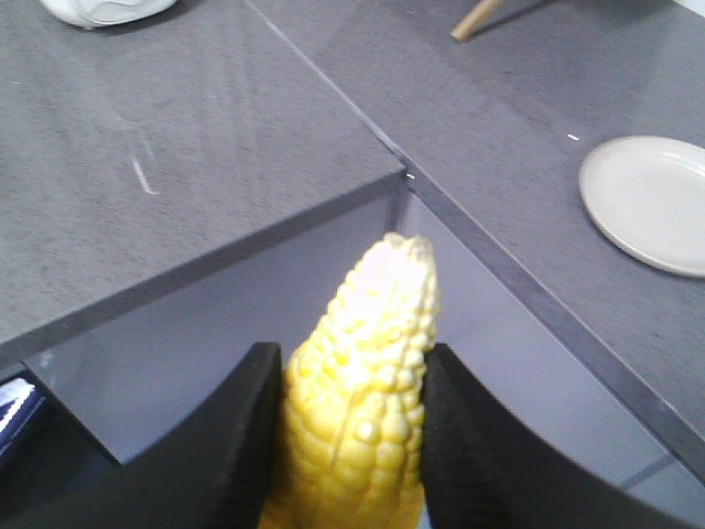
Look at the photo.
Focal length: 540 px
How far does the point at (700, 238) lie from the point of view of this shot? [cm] ~62.9 centimeters
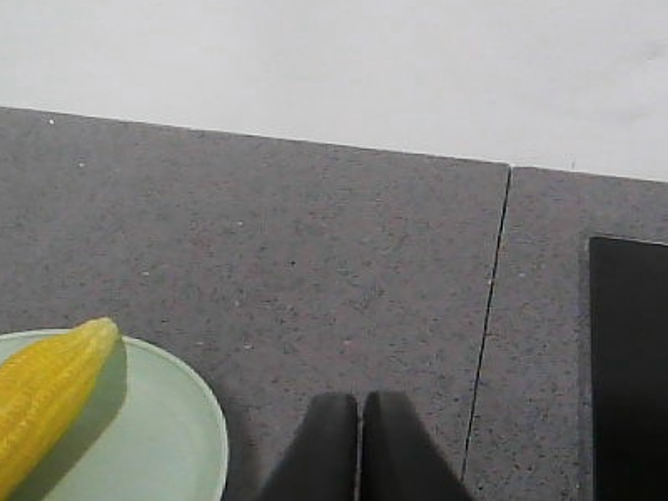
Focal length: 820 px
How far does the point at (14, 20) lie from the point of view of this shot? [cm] ~71.3 centimeters
